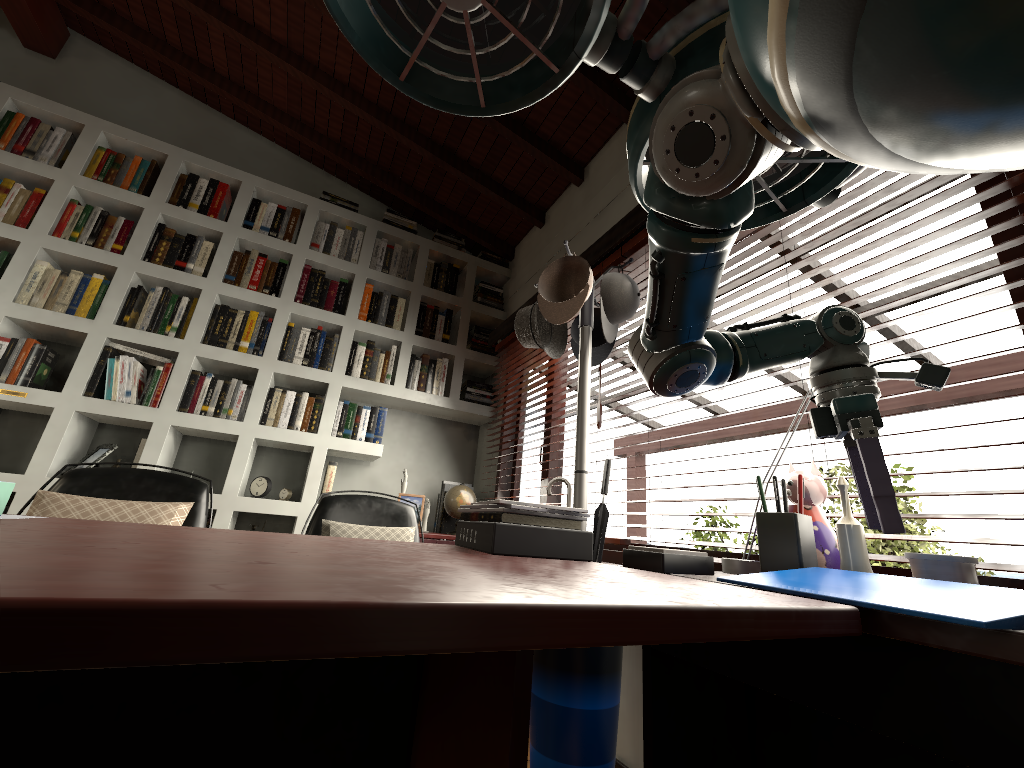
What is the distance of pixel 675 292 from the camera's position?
0.408m

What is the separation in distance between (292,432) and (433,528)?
103.2 centimetres

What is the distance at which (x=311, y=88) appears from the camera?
101.37 inches

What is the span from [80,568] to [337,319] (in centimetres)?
251.8

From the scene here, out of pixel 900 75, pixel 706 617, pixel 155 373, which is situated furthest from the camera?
pixel 155 373

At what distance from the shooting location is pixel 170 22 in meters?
2.430

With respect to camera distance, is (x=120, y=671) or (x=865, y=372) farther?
(x=120, y=671)

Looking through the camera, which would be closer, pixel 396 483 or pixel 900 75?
pixel 900 75

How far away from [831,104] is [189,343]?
2743 mm

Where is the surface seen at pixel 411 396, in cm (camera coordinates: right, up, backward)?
(-63.5, -7.9, -270.5)

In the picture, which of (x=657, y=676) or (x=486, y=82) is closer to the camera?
(x=486, y=82)

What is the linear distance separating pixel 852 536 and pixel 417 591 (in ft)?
2.621

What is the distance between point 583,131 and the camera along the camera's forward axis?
238.2 cm

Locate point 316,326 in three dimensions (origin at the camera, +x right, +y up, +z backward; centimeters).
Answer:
(-121.5, 35.7, -266.0)

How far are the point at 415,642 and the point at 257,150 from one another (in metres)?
3.655

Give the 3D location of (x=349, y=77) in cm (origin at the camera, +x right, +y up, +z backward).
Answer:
(-93.6, 176.6, -246.6)

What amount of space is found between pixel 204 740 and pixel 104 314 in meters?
2.258

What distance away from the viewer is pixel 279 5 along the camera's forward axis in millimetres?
2197

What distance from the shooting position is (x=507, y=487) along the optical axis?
2.689 m

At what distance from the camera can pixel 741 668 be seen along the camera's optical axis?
66.0cm

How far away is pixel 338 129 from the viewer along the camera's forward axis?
9.157ft

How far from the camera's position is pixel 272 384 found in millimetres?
2505

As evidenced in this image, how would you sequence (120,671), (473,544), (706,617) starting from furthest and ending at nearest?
(473,544) → (120,671) → (706,617)
